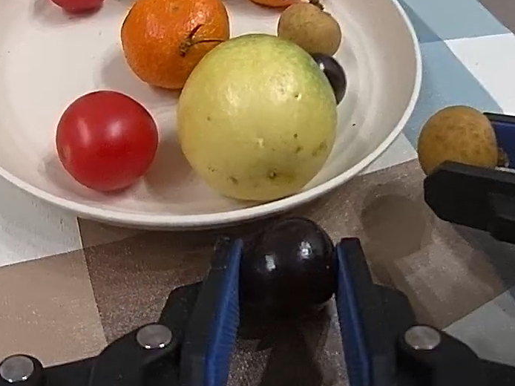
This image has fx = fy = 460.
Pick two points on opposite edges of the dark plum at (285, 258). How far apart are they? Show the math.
Physical size ≈ 2.5 cm
Edges: (283, 219), (290, 317)
Size in the image = √((290 − 283)² + (317 − 219)²) = 98 px
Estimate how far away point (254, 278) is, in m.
0.107
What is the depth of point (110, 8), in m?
0.201
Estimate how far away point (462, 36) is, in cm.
25.0
